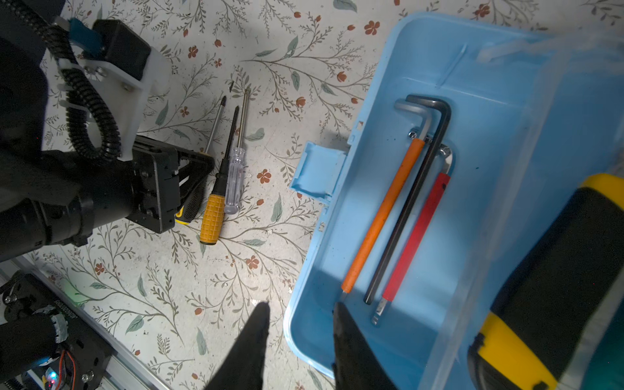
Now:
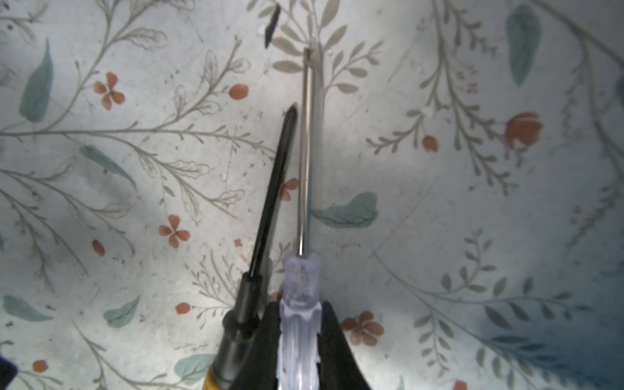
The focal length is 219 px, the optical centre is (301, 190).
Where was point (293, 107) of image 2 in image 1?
[237, 106]
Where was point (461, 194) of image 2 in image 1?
[287, 123]
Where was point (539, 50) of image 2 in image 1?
[300, 81]
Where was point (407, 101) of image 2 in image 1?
[269, 99]
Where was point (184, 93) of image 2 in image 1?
[207, 108]
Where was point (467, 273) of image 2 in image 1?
[294, 148]
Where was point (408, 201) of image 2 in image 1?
[273, 128]
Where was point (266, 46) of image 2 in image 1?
[230, 91]
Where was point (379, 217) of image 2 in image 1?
[265, 135]
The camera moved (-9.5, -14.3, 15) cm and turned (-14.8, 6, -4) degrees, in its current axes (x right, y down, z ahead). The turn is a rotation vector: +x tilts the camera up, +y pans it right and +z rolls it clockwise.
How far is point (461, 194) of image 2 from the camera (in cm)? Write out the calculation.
Same point in image 1: (287, 123)
Lens distortion: small
With the camera's turn undone = (287, 123) rotated by (14.8, -6, 4) degrees = (268, 51)
Disparity in x = 268 - 461 = -193 px
Pixels from centre = 268 - 301 = -33 px
Depth = (focal length * move right - pixels from centre * move ahead) / disparity = (219 * (-9.5) - (-33) * 15) / (-193) = (-2080.5 - (-495)) / (-193) = -1585.5 / (-193) = 8.2 cm
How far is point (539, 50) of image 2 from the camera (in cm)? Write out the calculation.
Same point in image 1: (300, 81)
Lens distortion: small, but non-square pixels can throw off triangulation
Depth by eye ~ 7.2 cm
